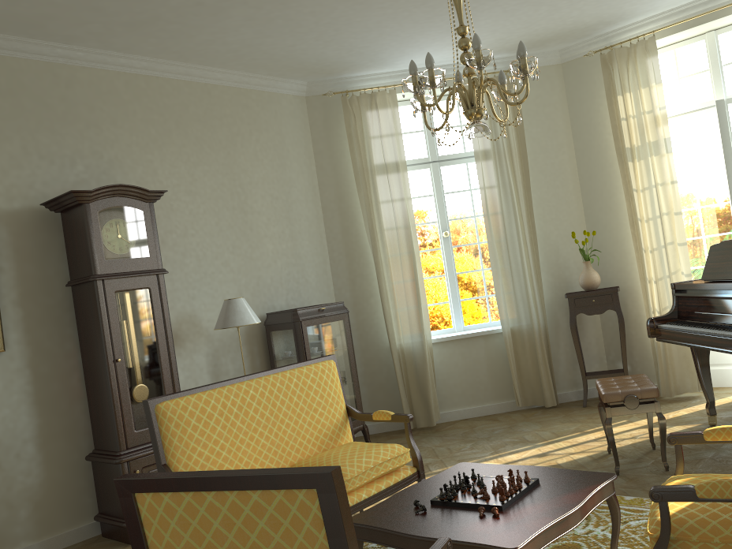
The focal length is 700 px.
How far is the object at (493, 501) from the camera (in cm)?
313.5
